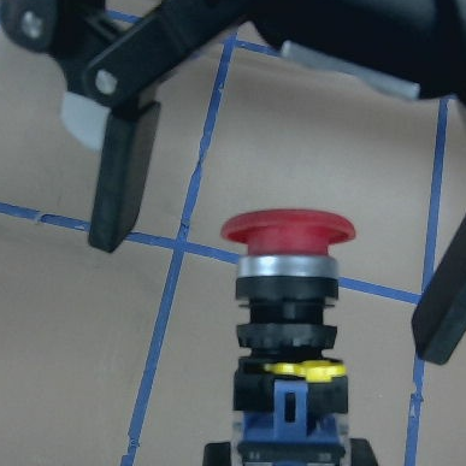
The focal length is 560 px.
- Do you know how wide the red cap is?
- 12 mm
